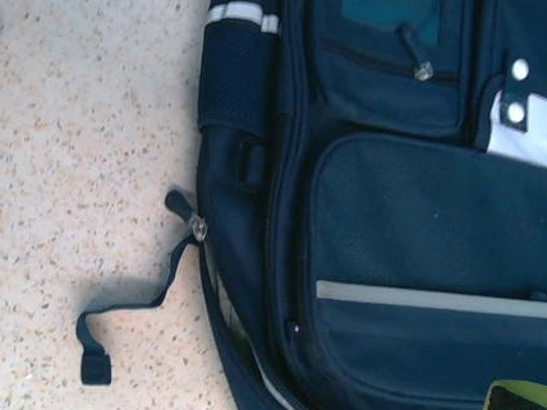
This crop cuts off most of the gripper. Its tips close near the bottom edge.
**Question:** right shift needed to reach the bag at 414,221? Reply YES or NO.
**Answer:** YES

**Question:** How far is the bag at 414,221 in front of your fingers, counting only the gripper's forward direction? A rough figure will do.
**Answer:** 21 centimetres

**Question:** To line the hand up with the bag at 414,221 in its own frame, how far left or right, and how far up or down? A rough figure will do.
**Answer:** right: 11 centimetres and down: 7 centimetres

